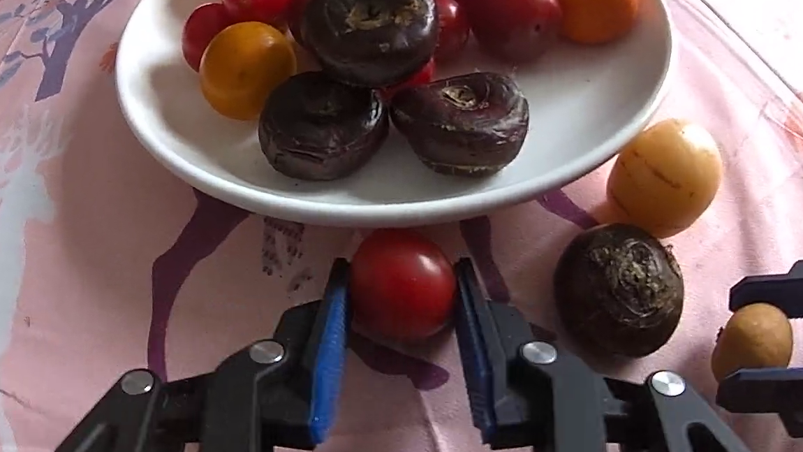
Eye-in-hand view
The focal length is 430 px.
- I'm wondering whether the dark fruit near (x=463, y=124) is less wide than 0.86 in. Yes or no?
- No.
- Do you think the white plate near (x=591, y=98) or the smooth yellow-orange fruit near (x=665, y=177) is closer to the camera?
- The smooth yellow-orange fruit.
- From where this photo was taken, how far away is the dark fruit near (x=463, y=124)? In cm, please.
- ~12.5 cm.
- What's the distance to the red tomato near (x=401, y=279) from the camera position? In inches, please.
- ~4.1 in.
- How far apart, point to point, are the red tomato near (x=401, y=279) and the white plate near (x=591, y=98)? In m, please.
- ~0.109 m.
